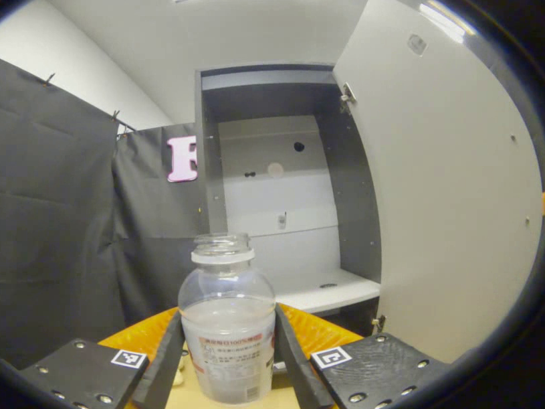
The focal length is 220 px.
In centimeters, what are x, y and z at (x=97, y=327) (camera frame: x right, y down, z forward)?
(-81.0, 73.1, 62.4)

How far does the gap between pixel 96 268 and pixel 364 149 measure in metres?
1.267

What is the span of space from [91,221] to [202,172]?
0.913 metres

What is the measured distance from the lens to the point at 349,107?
19.57 inches

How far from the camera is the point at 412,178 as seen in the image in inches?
13.23

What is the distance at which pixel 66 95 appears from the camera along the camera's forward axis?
65.9 cm

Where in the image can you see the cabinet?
(271, 179)

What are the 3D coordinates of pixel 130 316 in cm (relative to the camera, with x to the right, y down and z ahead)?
(-76.3, 75.9, 86.8)

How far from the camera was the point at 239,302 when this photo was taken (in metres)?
0.101

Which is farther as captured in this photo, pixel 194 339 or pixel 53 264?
pixel 53 264

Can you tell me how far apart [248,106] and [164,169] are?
784mm

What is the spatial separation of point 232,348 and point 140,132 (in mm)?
1568

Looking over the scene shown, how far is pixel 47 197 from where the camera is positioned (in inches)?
22.30

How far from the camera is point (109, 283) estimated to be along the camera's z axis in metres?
0.821

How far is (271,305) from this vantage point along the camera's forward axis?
11.3 centimetres

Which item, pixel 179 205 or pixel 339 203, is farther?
pixel 179 205

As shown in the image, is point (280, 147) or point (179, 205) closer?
point (280, 147)

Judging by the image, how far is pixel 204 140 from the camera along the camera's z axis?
431mm

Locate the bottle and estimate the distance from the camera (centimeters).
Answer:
[227,326], 9.3 centimeters
